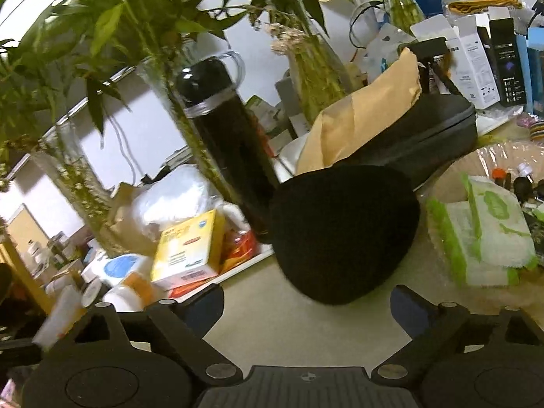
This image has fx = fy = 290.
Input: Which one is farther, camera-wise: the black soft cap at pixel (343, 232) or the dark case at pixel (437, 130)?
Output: The dark case.
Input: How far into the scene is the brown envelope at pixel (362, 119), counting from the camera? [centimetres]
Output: Roughly 30.6 centimetres.
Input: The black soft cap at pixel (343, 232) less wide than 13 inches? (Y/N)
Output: Y.
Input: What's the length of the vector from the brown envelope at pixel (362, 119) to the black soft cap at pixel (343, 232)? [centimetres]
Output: Roughly 14.6 centimetres.
